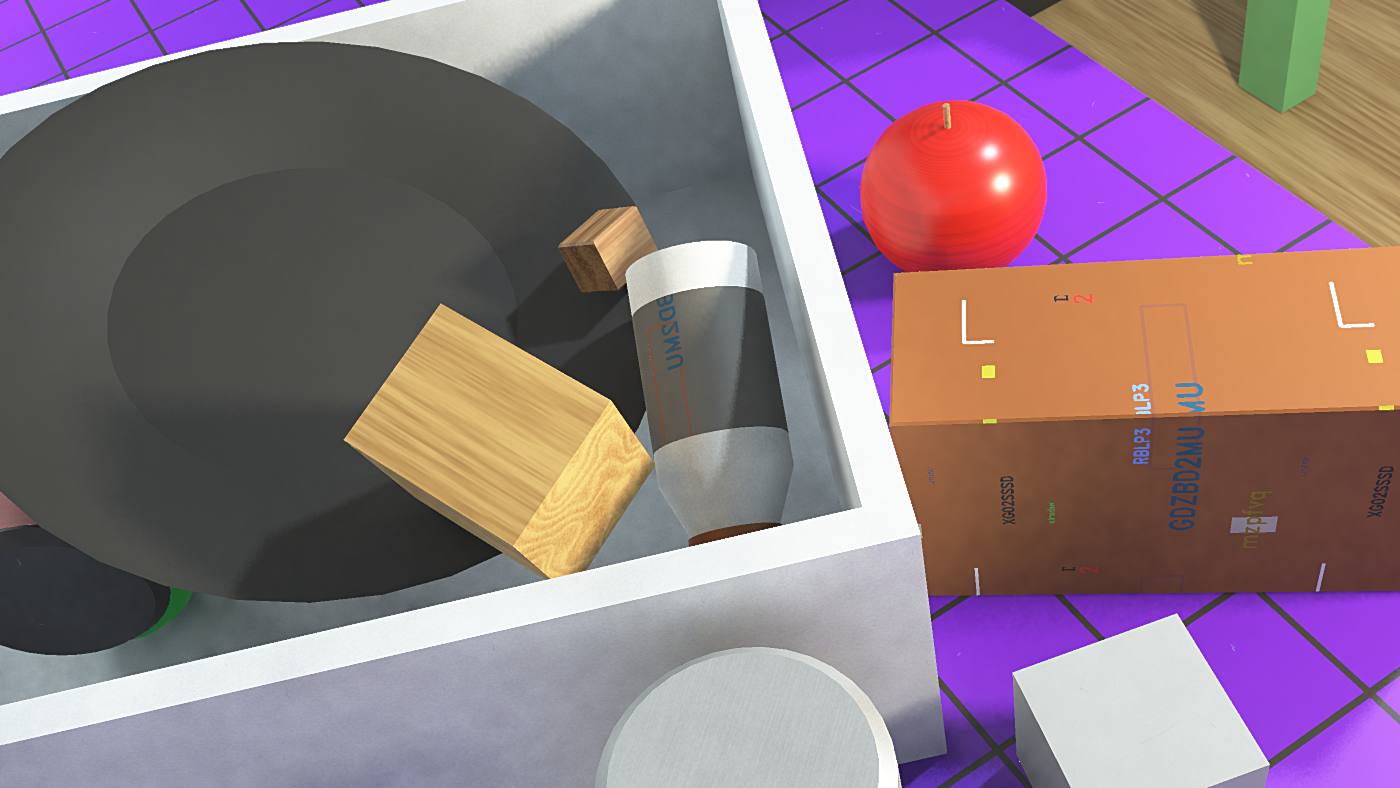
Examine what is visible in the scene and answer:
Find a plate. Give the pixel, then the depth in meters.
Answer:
(276, 306), 0.506 meters

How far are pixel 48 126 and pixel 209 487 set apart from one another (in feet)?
0.49

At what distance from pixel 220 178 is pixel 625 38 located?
16.9cm

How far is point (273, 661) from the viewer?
0.40m

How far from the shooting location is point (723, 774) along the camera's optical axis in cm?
36.2

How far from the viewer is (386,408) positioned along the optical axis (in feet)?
1.35

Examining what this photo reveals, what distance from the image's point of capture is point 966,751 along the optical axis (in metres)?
0.47

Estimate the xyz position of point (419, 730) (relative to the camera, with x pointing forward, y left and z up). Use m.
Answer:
(0.418, 0.078, -0.093)

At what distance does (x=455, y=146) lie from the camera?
0.55 metres

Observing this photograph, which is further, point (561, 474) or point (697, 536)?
point (697, 536)

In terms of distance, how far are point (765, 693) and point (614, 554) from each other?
0.18 m

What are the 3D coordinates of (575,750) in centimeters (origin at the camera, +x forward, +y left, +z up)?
(43.8, 3.6, -10.3)

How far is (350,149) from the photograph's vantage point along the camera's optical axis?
21.60 inches

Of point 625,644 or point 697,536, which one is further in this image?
point 697,536

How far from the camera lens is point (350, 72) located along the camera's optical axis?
0.56 metres

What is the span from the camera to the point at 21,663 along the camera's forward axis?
1.835 feet

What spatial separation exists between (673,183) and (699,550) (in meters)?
0.30

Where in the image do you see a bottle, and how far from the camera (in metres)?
[711,388], 0.458 metres

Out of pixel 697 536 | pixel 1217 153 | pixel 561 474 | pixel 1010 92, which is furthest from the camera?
pixel 1010 92
